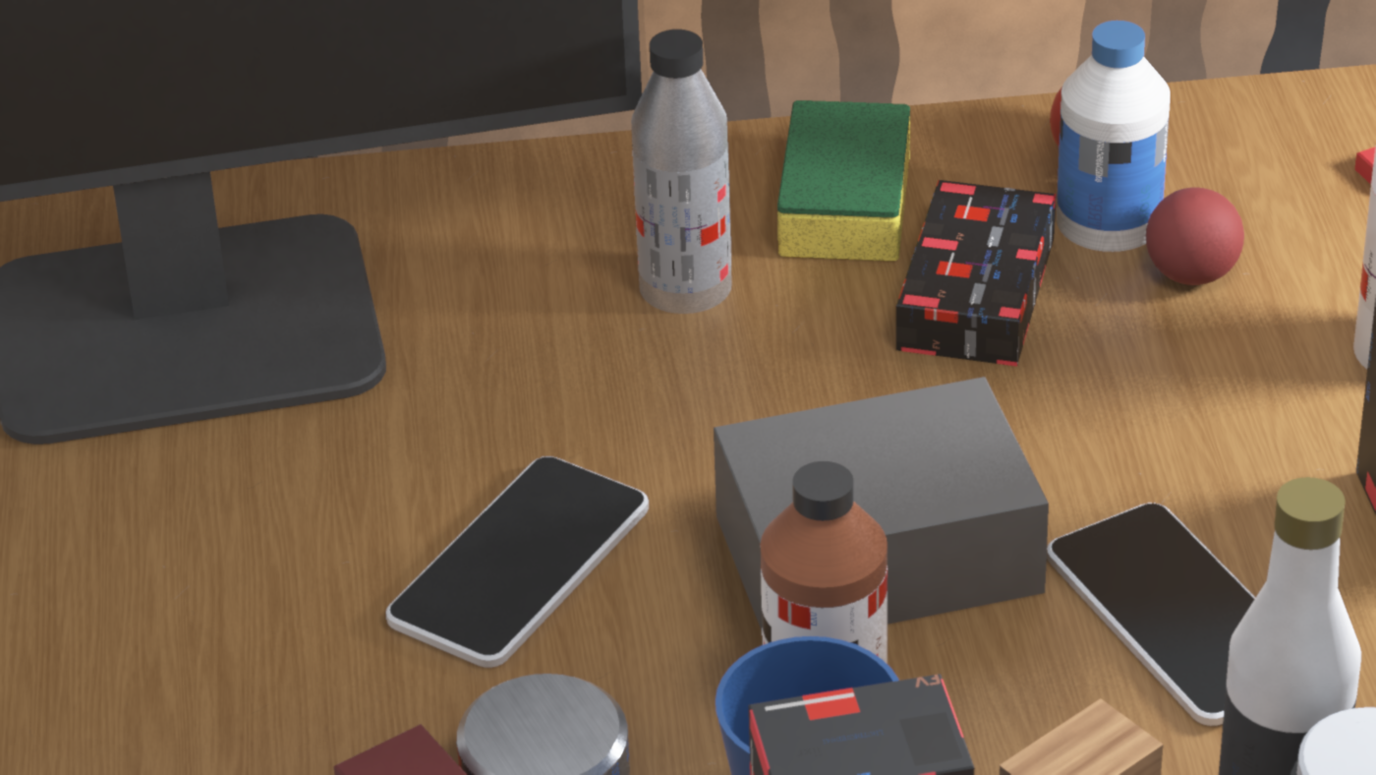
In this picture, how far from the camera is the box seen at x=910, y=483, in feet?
6.2 ft
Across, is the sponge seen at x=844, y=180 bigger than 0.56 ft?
nope
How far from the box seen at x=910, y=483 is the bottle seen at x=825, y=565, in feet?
0.4 ft
